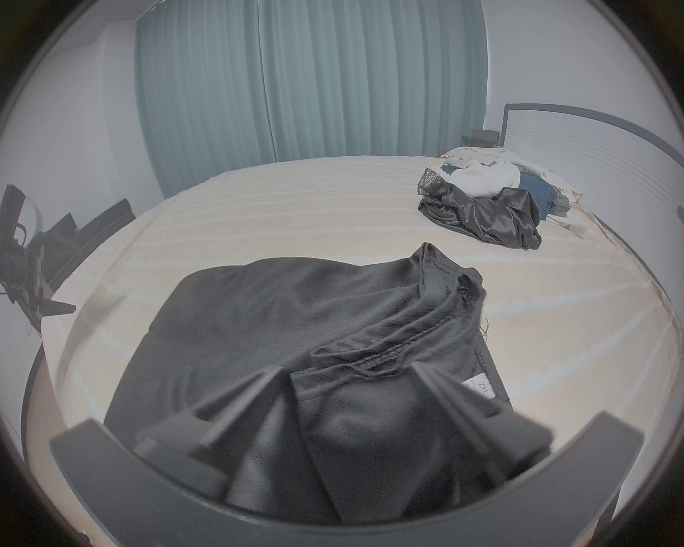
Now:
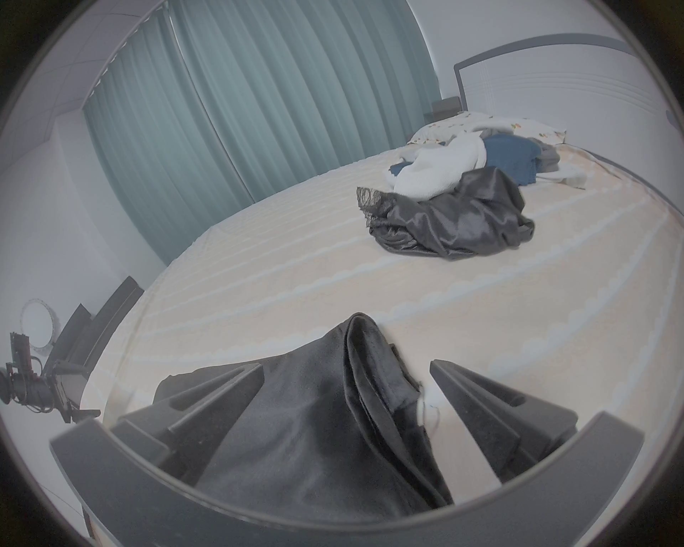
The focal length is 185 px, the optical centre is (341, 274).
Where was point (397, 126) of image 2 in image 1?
[434, 139]
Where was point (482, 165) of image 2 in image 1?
[516, 187]
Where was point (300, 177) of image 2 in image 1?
[329, 151]
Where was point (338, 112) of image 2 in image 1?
[387, 107]
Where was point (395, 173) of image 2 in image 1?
[448, 172]
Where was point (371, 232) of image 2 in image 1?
[420, 207]
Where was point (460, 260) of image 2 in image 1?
[490, 243]
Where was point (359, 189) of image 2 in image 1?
[427, 170]
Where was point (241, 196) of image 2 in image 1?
[265, 152]
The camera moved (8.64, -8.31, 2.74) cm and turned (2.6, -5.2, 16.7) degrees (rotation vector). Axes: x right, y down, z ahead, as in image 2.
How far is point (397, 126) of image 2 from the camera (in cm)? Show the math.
In image 1: (434, 139)
Lens distortion: too large to triangulate
Depth by eye ≈ 112.0 cm
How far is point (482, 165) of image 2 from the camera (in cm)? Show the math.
In image 1: (516, 187)
Lens distortion: too large to triangulate
Depth by eye ≈ 20.2 cm
